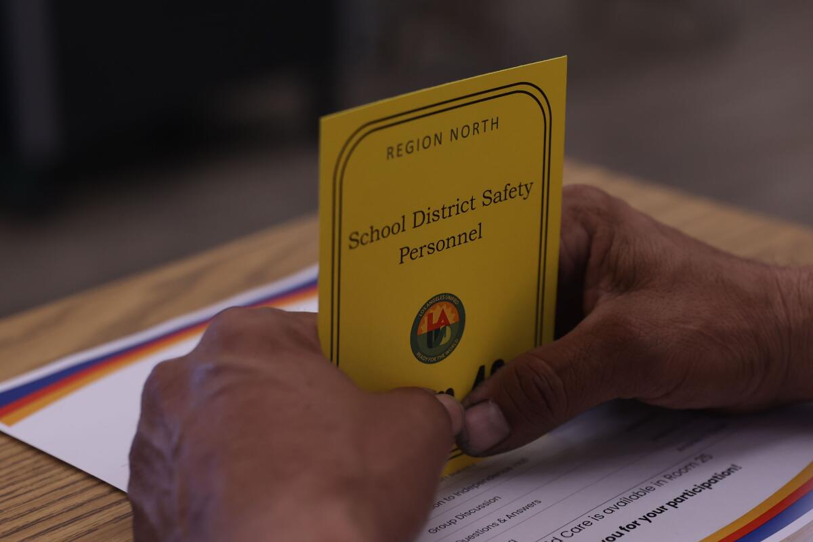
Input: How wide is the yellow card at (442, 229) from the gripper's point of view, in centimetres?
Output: 8.0
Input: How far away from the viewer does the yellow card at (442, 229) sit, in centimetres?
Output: 50.0
